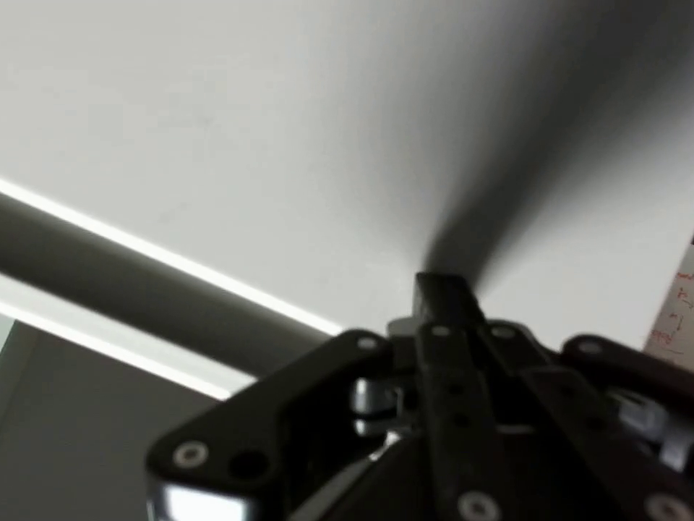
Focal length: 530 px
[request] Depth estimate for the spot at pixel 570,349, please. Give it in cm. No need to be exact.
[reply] Somewhere near 12 cm.
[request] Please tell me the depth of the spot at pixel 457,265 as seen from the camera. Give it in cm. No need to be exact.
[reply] It's about 18 cm away.
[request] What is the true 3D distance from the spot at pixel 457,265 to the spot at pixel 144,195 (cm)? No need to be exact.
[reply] Close to 10 cm.
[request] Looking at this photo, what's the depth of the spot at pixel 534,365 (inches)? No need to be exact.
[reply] It's roughly 4 in from the lens.
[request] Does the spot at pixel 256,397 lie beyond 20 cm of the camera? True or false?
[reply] false
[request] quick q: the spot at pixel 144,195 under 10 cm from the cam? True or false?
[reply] false
